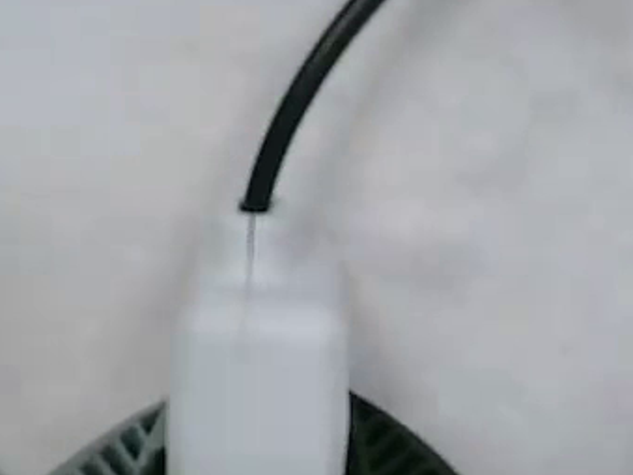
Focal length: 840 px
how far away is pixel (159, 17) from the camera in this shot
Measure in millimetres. about 107 millimetres
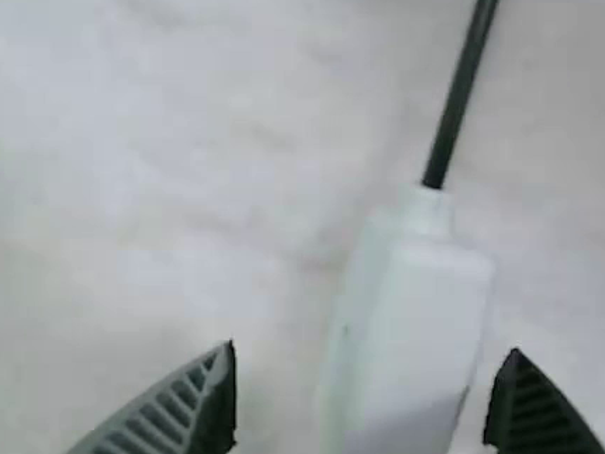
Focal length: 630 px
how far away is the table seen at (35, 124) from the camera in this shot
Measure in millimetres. about 134 millimetres
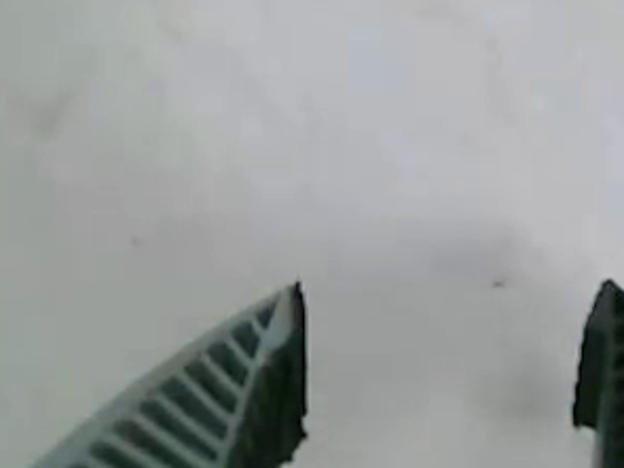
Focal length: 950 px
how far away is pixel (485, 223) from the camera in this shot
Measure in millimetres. about 143 millimetres
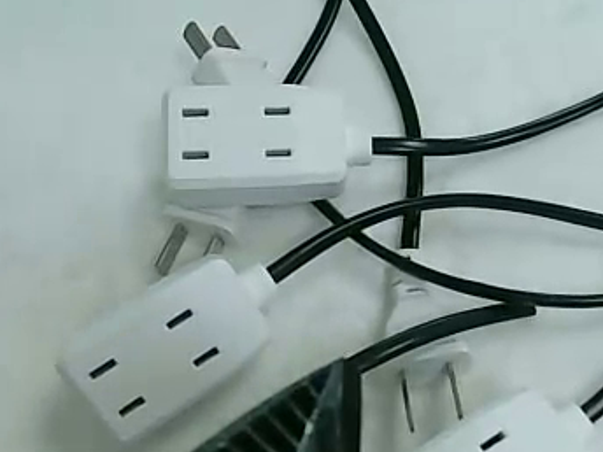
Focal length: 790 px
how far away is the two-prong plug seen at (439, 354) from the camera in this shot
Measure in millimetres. about 200 millimetres
